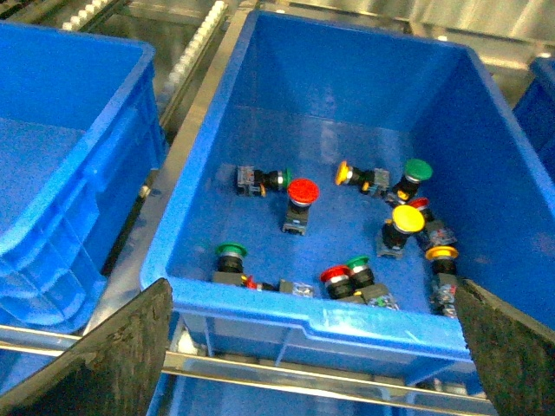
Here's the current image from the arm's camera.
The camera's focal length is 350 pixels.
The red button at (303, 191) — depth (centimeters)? 42 cm.
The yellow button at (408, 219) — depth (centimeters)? 41 cm.
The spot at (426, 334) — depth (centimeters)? 22 cm.
